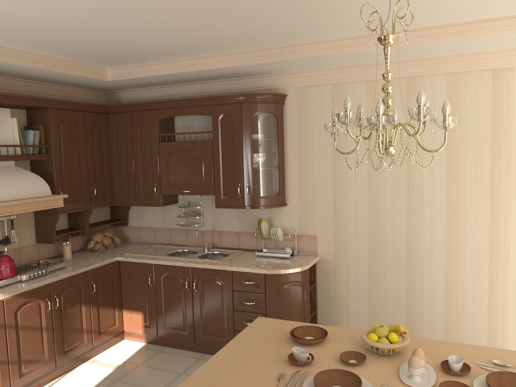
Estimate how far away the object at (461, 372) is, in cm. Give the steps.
Opposite edges: (440, 366), (470, 370)
Actual size ≈ 13.8 cm
Size in pixels = √((470 - 440)² + (370 - 366)²) = 30 px
Focal length ≈ 450 px
Distance = focal length × actual size / size in pixels = 450 × 13.8 / 30 = 207.0 cm
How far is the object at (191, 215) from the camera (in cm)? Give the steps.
Opposite edges: (183, 214), (201, 214)
Actual size ≈ 17.7 cm
Size in pixels = 201 - 183 = 18 px
Distance = focal length × actual size / size in pixels = 450 × 17.7 / 18 = 442.5 cm
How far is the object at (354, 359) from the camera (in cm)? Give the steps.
Opposite edges: (339, 357), (366, 357)
Actual size ≈ 12.8 cm
Size in pixels = 366 - 339 = 27 px
Distance = focal length × actual size / size in pixels = 450 × 12.8 / 27 = 213.3 cm
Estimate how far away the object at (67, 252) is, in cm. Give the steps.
Opposite edges: (66, 242), (68, 260)
Actual size ≈ 17.0 cm
Size in pixels = √((68 - 66)² + (260 - 242)²) = 18 px
Distance = focal length × actual size / size in pixels = 450 × 17.0 / 18 = 425.0 cm
